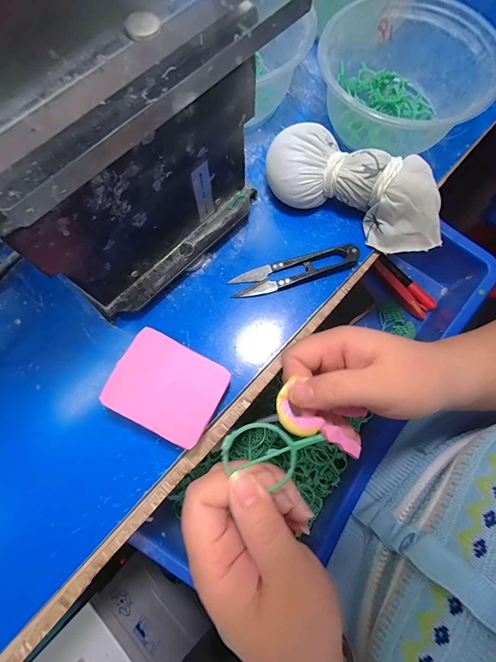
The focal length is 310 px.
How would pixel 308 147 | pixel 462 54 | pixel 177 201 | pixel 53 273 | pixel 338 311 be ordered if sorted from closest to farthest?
pixel 53 273 → pixel 177 201 → pixel 308 147 → pixel 462 54 → pixel 338 311

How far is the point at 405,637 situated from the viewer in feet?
0.55

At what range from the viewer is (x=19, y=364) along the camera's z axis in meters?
0.23

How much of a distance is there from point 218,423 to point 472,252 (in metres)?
0.32

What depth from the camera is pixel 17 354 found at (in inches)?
9.29

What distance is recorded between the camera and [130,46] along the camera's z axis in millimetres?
108

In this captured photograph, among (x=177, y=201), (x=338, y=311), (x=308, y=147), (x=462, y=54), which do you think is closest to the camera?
(x=177, y=201)

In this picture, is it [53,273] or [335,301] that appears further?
[335,301]

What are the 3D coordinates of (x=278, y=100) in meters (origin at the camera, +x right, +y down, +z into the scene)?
(0.029, -0.220, 0.297)

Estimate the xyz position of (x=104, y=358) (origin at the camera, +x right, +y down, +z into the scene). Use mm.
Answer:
(-108, 21, 235)

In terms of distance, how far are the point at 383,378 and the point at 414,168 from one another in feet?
0.51

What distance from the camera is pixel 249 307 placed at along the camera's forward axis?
0.803 feet

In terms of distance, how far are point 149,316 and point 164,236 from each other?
0.06 meters

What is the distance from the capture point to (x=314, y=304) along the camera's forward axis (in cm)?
24.6

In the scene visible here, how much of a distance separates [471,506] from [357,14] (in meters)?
0.38

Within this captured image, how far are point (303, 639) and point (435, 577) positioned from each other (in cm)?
8.6

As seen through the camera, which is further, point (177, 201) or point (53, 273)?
point (177, 201)

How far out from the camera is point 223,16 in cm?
11.2

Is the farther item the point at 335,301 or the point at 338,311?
the point at 338,311

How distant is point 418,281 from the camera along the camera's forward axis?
0.40 m

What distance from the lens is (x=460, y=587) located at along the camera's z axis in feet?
0.52

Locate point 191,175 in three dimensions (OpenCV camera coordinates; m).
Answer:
(-0.036, -0.100, 0.200)

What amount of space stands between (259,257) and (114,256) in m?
0.11
